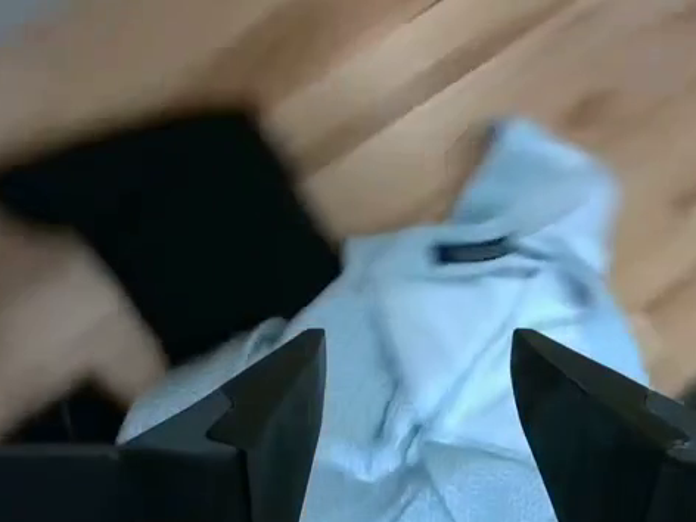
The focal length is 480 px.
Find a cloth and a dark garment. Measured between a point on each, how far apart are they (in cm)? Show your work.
Cloth: pixel (425, 462), depth ≈ 27.9 cm
Dark garment: pixel (173, 193), depth ≈ 25.7 cm
Difference in the image plane ≈ 20.7 cm
Depth difference = 27.9 - 25.7 = 2.2 cm
Total distance = √(difference in the image plane² + depth difference²) = √(20.7² + 2.2²) = 20.8 cm
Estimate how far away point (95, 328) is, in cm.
27.5
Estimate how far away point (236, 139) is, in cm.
26.9
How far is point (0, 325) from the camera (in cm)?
26.1
